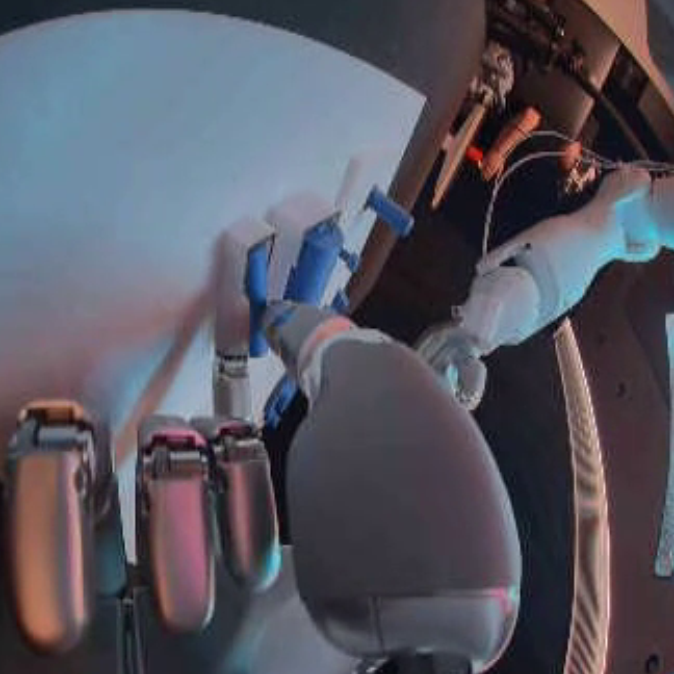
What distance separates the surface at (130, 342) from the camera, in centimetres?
8.6 cm.
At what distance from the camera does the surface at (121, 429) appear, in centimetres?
10.0 cm.
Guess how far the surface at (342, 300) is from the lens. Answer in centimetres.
33.8 cm.
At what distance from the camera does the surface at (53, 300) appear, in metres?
0.049 m.
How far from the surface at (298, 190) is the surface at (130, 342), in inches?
4.1 in.
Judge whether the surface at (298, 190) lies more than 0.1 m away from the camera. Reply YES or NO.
YES.
